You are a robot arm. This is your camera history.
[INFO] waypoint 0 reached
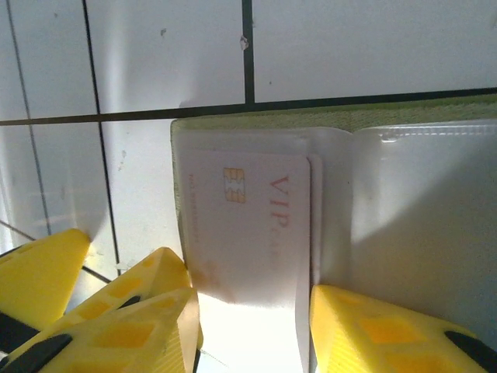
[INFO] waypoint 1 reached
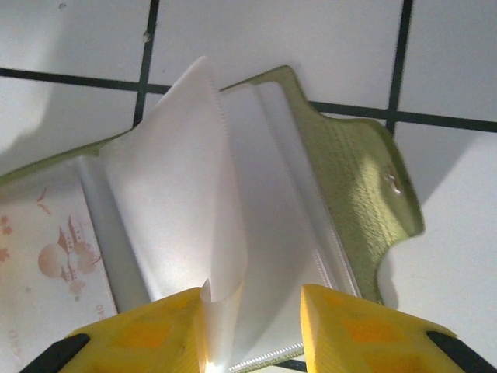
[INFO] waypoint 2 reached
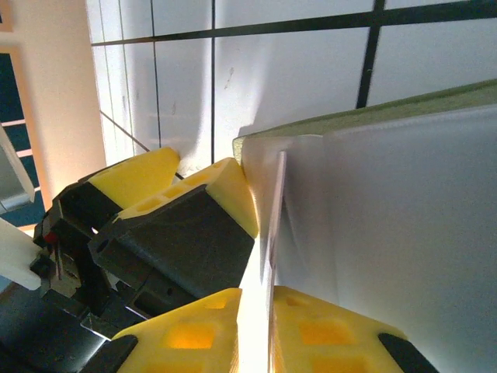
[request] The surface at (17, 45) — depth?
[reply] approximately 19.2 inches
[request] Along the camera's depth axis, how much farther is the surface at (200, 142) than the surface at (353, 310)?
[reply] approximately 3.6 inches
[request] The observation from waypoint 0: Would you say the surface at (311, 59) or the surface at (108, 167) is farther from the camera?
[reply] the surface at (108, 167)
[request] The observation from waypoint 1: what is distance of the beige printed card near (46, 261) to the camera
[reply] approximately 4.8 inches
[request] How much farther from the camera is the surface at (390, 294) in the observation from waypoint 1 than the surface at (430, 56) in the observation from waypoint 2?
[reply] 1.5 inches
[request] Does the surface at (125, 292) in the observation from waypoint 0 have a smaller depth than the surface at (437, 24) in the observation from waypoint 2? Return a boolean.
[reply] false
